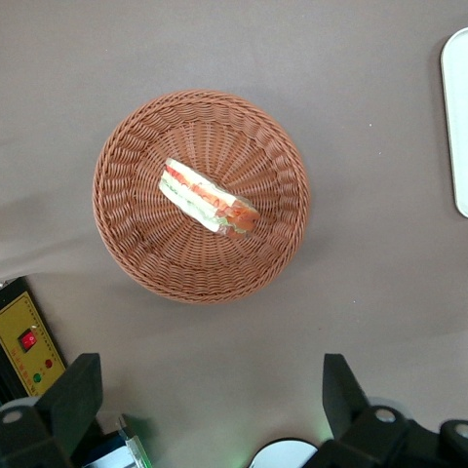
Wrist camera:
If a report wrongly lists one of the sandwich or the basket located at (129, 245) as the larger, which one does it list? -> the sandwich
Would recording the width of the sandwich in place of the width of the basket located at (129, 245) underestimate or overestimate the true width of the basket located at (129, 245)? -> underestimate
